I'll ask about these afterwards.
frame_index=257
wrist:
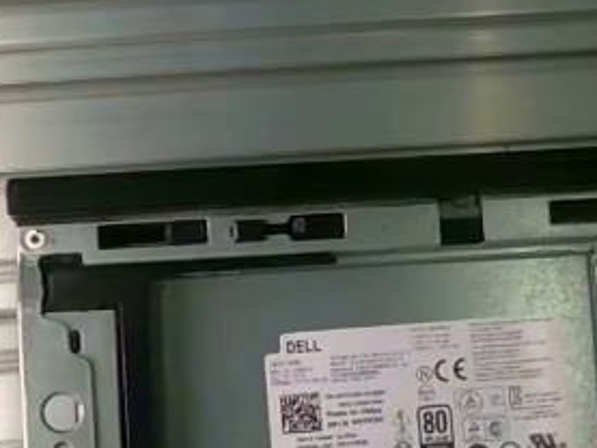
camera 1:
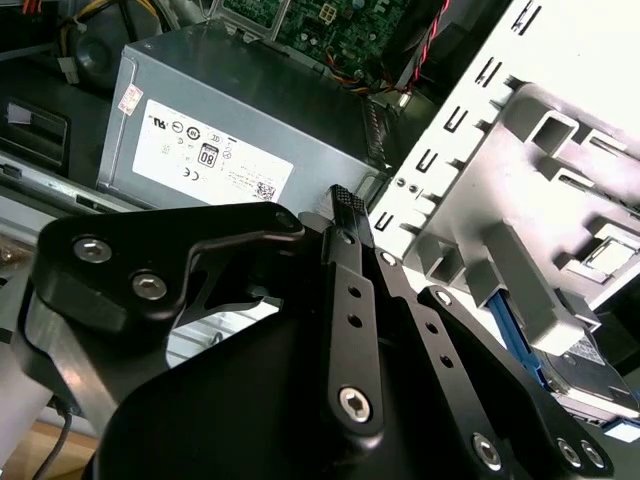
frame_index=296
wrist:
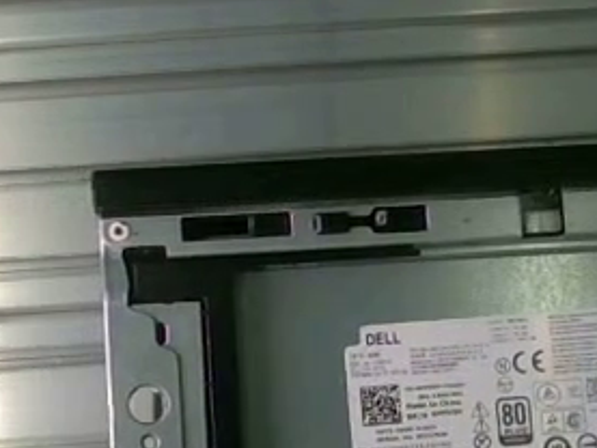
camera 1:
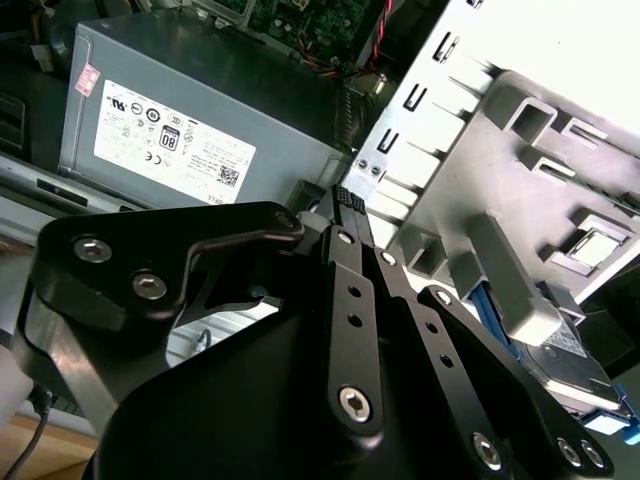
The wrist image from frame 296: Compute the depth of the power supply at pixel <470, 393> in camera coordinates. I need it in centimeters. About 22.5 cm
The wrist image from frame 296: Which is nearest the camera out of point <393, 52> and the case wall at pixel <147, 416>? The case wall at pixel <147, 416>
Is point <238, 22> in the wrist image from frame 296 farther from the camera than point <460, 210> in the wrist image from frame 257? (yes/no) Yes
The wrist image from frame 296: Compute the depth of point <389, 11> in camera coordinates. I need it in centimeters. About 40.3 cm
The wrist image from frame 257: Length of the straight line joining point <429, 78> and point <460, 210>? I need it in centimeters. About 19.3 cm
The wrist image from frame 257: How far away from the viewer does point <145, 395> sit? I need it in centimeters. About 20.1 cm
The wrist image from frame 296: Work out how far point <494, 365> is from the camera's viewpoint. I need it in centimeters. About 22.7 cm
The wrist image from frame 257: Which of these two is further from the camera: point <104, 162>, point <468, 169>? Point <104, 162>
